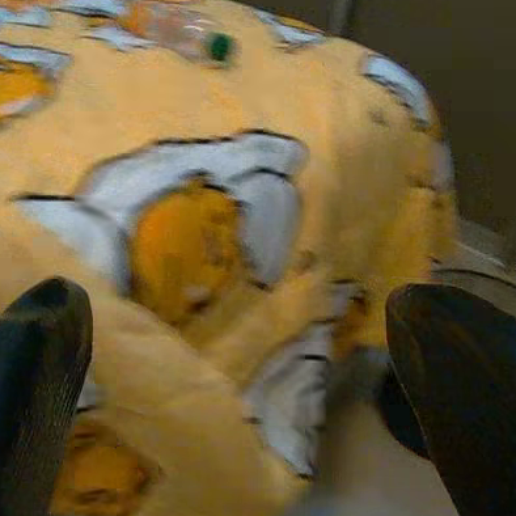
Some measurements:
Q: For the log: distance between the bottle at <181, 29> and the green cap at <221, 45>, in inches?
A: 2.5 in
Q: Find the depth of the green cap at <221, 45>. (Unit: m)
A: 0.575 m
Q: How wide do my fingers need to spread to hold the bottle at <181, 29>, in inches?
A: 2.0 in
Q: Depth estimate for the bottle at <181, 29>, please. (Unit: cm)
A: 60.7 cm
